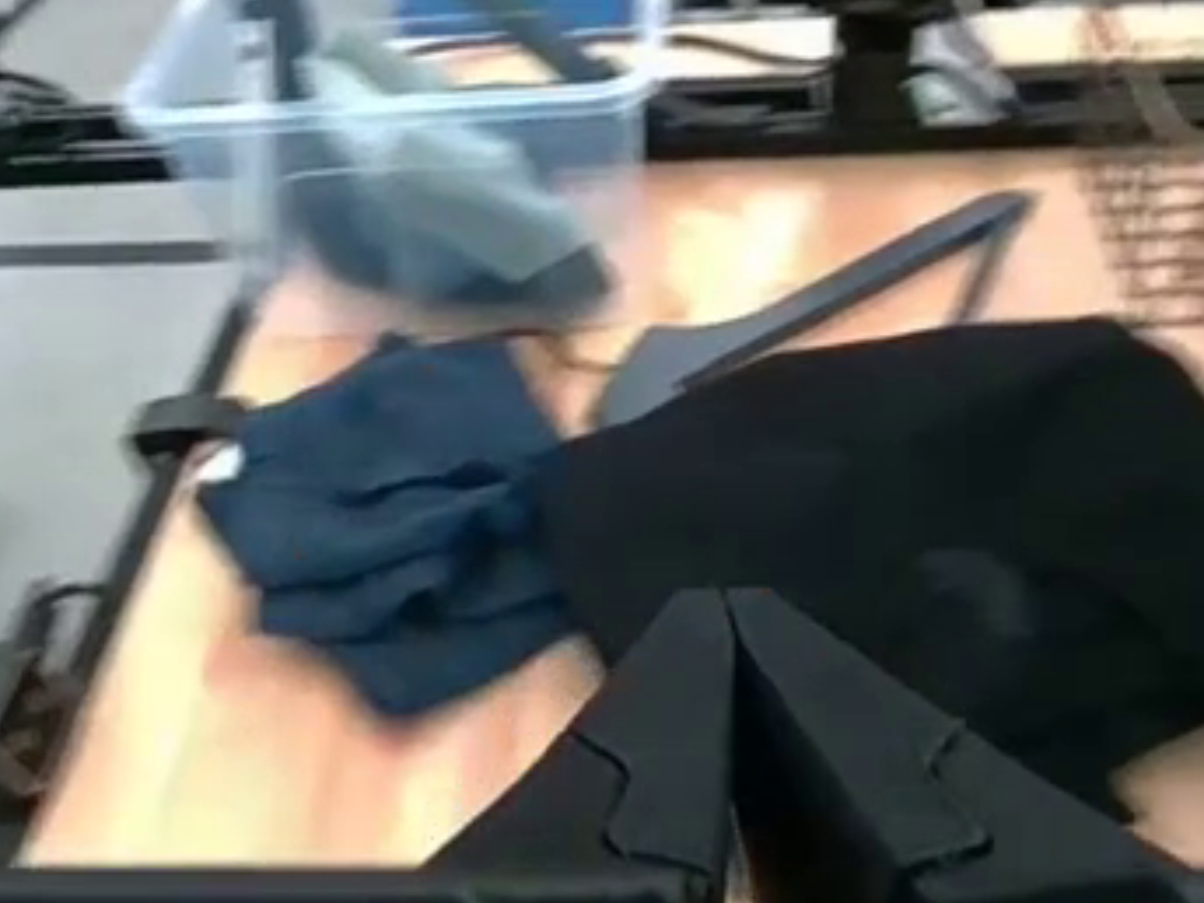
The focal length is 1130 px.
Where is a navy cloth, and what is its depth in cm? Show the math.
Position in the image: (372, 505)
Edge pixels: (261, 607), (554, 444)
Size in the image = sqrt((554 - 261)^2 + (607 - 444)^2) = 335 px
Real size: about 13.9 cm
Distance from the camera = focal length * real size / size in the image = 1130 * 13.9 / 335 = 46.9 cm
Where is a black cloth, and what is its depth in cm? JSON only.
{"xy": [978, 484], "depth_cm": 44.9}
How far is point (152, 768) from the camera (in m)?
0.449
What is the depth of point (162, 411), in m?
0.587
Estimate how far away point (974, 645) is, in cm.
40.8
